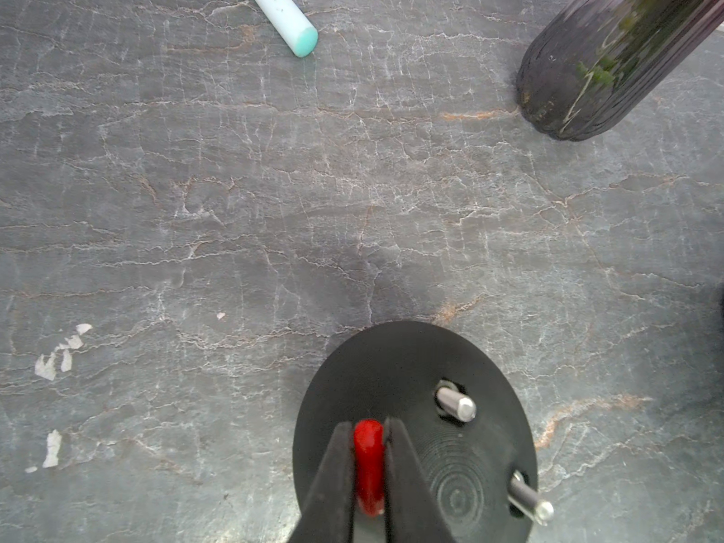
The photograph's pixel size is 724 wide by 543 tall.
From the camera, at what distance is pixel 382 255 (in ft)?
0.800

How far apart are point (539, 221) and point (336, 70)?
22.1cm

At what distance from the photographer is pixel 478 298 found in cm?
24.9

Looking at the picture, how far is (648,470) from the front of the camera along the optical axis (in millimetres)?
241

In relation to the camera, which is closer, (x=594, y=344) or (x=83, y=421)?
(x=83, y=421)

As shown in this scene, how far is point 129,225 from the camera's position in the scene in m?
0.221

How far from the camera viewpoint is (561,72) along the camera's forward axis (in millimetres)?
256

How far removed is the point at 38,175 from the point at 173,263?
0.372 feet

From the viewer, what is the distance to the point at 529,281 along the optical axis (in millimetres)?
258

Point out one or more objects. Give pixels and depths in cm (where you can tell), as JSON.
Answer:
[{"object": "black dome", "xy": [455, 366]}, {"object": "bare screw", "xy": [455, 405], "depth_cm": 11.2}]

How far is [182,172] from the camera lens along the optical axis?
23.4cm

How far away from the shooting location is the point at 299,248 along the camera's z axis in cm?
23.5

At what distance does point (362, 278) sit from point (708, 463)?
1.035 ft

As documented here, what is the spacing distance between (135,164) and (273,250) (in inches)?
4.78

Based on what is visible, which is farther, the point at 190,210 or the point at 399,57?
the point at 399,57

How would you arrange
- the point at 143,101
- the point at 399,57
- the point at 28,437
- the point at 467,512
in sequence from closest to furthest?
the point at 467,512 → the point at 28,437 → the point at 143,101 → the point at 399,57

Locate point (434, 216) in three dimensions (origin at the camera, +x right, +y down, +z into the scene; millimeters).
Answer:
(61, -44, 257)

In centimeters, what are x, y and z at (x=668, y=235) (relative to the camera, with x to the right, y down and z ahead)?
(29.0, -3.2, 28.9)
